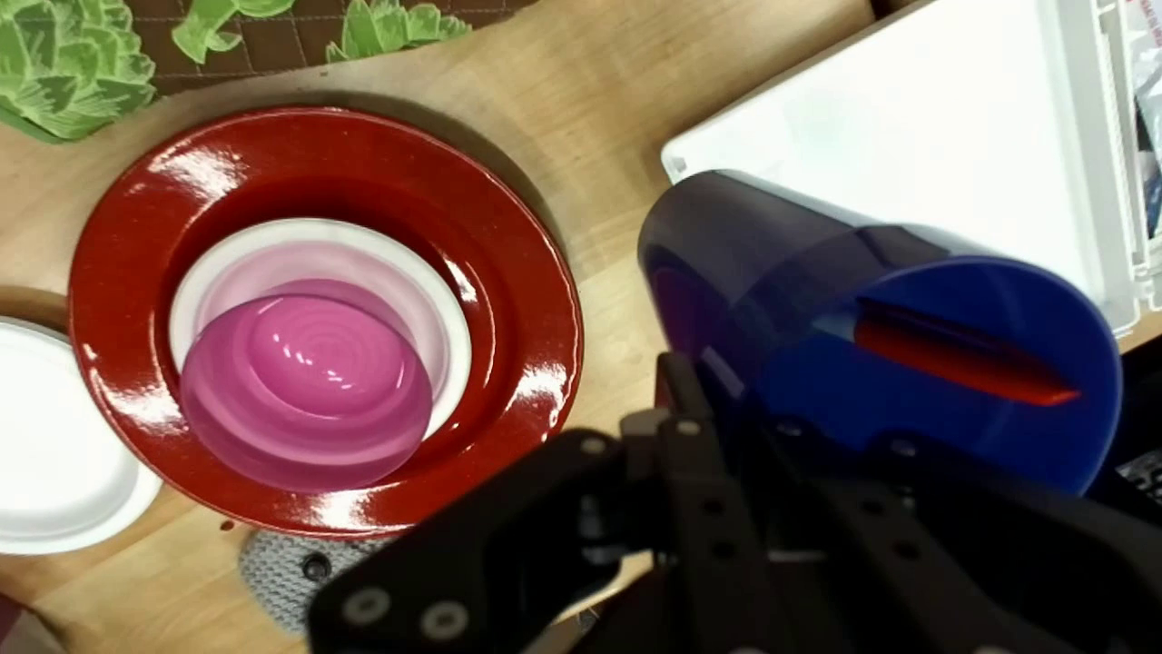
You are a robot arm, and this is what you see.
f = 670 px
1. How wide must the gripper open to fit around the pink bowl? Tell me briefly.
Close to 4.6 inches.
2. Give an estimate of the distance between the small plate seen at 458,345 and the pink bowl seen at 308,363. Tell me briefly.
About 3.4 inches.
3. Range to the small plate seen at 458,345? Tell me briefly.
Approximately 14.3 inches.
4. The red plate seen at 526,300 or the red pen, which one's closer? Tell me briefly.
Should be the red pen.
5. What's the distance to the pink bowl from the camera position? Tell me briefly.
Somewhere near 14.6 inches.
